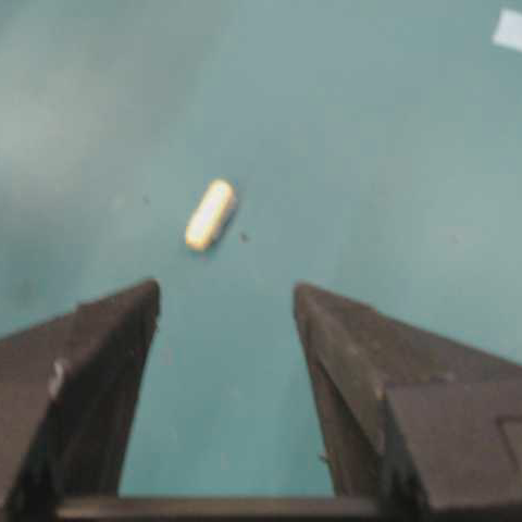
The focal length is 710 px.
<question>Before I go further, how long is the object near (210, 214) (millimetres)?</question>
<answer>27 mm</answer>
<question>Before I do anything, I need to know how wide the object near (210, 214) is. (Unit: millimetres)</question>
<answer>13 mm</answer>
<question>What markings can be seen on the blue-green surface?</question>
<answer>A few small dark specks</answer>
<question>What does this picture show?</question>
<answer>It shows a dark two-fingered gripper over a blue-green surface with a small pale yellow oblong object on it.</answer>
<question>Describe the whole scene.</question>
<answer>A small, pale yellow object with rounded ends lies on a blue-green surface. Two dark gripper fingers reach in from the bottom left and bottom right. Part of a white item shows at the top right corner.</answer>
